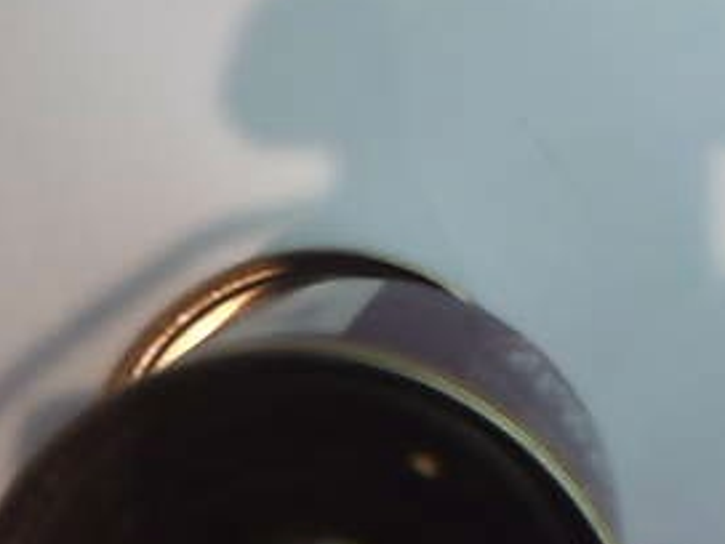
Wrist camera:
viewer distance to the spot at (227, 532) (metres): 0.097
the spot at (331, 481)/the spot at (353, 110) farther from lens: spot at (353, 110)
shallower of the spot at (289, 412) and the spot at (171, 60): spot at (289, 412)
